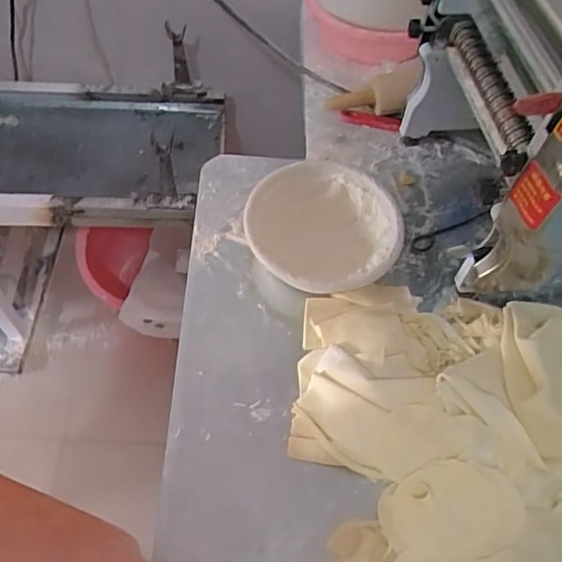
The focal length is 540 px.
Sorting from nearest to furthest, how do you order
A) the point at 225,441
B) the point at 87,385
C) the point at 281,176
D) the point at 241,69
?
the point at 225,441
the point at 281,176
the point at 241,69
the point at 87,385

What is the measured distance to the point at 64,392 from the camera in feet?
4.83

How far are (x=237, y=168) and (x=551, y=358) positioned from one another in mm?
485

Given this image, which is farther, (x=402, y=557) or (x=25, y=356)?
(x=25, y=356)

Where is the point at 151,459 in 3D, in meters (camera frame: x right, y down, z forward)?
(-0.333, 0.460, 1.404)

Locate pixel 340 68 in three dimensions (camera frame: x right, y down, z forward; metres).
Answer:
(0.107, -0.380, 0.975)

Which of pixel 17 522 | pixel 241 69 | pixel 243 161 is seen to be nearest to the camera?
pixel 17 522

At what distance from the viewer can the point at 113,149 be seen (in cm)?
123.3

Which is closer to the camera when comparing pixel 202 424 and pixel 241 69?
pixel 202 424

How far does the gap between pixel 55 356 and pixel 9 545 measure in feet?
4.59

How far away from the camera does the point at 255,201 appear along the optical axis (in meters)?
0.71

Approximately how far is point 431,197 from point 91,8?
81.9cm

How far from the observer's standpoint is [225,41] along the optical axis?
1131mm

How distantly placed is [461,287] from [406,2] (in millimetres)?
456

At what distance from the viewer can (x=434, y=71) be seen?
73.5 cm

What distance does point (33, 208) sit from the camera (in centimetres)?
102.4

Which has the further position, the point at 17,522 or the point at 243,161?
the point at 243,161

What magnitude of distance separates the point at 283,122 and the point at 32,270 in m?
0.90

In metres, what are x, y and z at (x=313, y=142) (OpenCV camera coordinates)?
(0.052, -0.219, 0.862)

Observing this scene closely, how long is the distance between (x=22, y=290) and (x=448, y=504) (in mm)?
1491

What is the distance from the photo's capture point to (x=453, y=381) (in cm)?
58.1

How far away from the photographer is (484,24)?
661mm

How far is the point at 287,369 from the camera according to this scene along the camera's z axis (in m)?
0.64
